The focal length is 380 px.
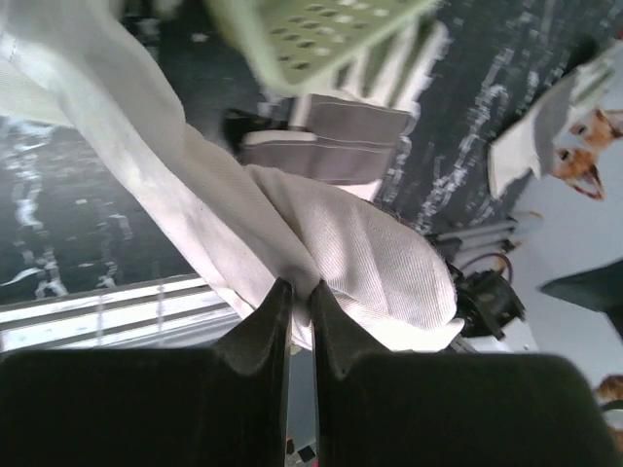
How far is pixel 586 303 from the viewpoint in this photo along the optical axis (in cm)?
28.4

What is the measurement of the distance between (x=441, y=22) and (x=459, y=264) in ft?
1.522

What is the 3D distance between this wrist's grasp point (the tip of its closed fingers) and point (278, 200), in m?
0.034

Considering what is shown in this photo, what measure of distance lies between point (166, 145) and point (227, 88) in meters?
0.149

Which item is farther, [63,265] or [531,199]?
[531,199]

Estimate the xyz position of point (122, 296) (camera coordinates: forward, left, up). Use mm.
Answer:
(318, 152, -50)

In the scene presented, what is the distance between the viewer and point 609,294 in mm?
277

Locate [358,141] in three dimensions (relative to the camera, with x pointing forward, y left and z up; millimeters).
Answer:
(354, -51, 88)

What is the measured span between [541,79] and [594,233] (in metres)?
0.321

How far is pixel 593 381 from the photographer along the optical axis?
2.226 feet

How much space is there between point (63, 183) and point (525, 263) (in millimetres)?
790

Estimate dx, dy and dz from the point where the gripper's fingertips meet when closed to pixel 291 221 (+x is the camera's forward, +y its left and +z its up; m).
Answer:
(0.000, 0.004, 0.025)

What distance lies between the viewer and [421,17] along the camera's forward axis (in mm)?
327

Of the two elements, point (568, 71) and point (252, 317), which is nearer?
point (252, 317)

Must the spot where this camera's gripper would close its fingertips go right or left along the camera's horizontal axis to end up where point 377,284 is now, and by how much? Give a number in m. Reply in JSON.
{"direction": "right", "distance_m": 0.030}

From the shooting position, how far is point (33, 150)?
22.3cm

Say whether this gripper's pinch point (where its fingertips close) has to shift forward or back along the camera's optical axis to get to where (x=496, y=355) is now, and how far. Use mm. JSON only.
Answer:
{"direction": "back", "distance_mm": 115}

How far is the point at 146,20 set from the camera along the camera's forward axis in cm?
21.9

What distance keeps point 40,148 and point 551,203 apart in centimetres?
78.6

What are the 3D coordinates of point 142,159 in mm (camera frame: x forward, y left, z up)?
(141, 60, 29)

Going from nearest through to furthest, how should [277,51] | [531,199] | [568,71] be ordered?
[277,51]
[568,71]
[531,199]

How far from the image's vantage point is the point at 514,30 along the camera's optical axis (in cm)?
41.2

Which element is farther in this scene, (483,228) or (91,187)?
(483,228)

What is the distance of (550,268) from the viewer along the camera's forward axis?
0.719 meters

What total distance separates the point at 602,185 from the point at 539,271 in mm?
188

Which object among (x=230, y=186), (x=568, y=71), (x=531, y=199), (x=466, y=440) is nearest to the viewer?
(x=466, y=440)

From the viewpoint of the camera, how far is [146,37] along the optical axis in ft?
0.731
